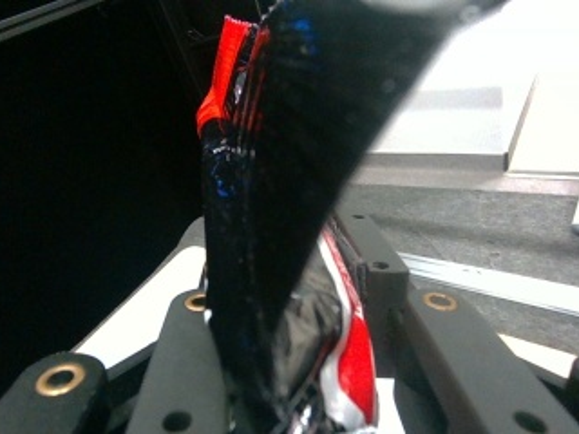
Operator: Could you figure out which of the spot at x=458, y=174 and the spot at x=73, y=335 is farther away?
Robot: The spot at x=458, y=174
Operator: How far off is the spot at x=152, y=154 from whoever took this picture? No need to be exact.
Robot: 1.3 meters
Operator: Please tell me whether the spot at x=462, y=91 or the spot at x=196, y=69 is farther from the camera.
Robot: The spot at x=462, y=91
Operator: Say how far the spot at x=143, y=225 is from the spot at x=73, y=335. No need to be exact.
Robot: 0.4 meters
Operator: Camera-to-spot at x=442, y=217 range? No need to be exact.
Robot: 1.4 meters
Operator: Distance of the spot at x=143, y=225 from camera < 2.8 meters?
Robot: Yep
